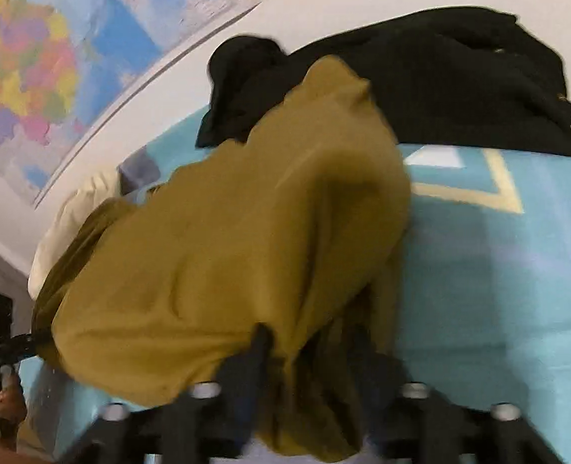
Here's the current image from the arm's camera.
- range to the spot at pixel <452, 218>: 173 millimeters
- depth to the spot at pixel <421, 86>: 203 millimeters
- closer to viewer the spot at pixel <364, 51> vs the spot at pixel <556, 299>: the spot at pixel <556, 299>
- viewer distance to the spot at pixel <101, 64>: 372 millimeters
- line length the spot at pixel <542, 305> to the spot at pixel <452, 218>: 80 millimeters
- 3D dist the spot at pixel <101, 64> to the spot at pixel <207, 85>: 191 millimeters
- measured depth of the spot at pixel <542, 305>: 111 millimeters
